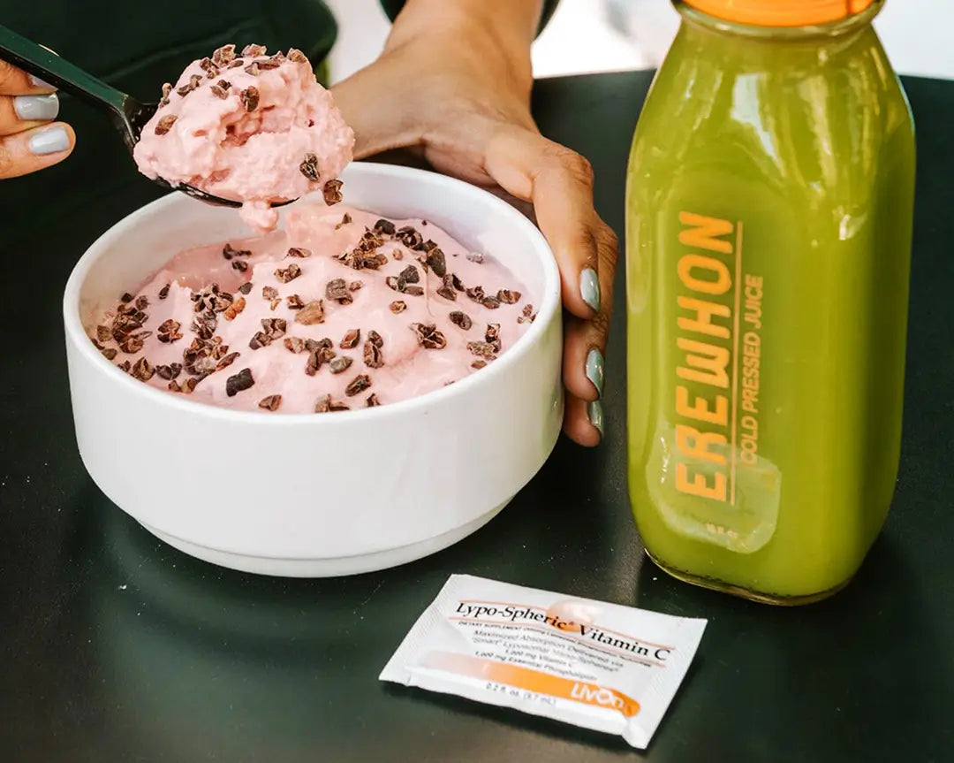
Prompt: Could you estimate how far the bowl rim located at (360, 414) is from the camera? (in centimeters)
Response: Roughly 55.9 centimeters.

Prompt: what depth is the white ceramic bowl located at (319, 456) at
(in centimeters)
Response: Roughly 56.2 centimeters.

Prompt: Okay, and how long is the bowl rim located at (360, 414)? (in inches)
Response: Roughly 5.6 inches.

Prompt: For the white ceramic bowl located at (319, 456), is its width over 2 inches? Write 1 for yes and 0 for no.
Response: 1

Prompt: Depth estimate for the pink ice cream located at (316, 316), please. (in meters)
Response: Roughly 0.610 meters.

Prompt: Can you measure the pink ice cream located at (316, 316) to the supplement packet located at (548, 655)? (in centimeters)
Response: Roughly 12.6 centimeters.

